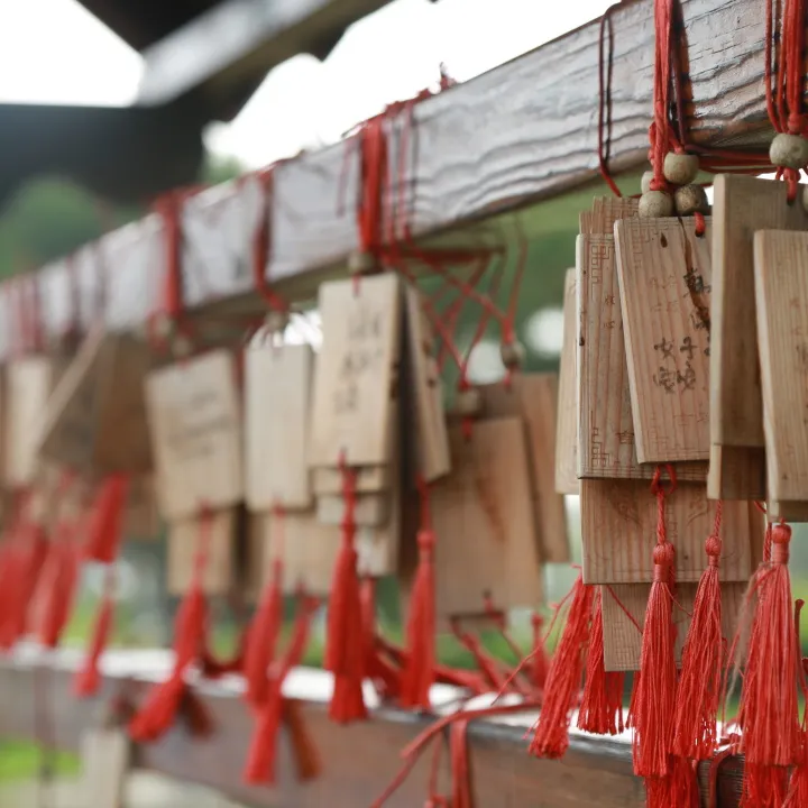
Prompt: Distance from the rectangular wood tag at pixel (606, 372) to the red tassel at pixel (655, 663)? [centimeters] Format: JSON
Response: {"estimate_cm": 13.3}

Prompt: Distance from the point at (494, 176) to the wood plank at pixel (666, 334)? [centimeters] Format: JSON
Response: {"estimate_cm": 22.9}

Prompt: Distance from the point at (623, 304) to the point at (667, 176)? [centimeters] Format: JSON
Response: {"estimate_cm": 7.1}

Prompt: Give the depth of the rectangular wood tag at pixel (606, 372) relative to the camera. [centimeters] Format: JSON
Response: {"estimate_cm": 77.8}

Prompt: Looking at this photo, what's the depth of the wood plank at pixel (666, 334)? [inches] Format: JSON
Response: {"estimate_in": 30.1}

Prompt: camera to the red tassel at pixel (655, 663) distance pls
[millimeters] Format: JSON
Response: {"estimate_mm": 750}

